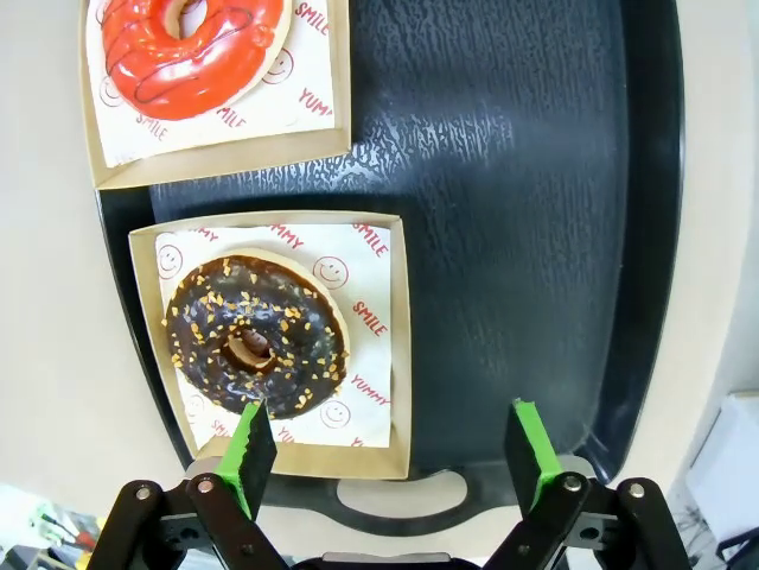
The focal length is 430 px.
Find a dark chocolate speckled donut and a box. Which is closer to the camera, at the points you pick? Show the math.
Dark chocolate speckled donut: at (256, 331), depth ≈ 18.1 cm
Box: at (330, 462), depth ≈ 22.6 cm
Depths: 18.1 < 22.6
Closer to the camera: dark chocolate speckled donut
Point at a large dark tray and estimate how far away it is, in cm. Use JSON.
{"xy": [517, 124], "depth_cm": 18.0}
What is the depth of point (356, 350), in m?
0.20
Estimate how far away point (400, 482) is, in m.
0.26
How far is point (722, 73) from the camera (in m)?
0.16
